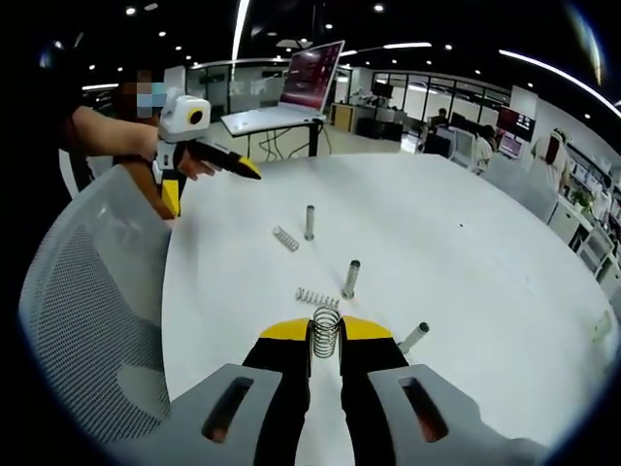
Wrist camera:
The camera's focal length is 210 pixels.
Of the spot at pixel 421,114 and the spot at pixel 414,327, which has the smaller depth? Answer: the spot at pixel 414,327
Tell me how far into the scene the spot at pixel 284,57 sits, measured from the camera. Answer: 4.181m
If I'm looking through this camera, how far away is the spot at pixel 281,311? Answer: 0.224m
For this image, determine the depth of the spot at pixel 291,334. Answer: 0.088m
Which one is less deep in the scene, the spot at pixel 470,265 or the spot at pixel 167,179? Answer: the spot at pixel 167,179
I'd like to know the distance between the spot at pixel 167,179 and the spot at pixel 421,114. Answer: 6.316m
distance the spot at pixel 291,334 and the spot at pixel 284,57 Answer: 6.368m
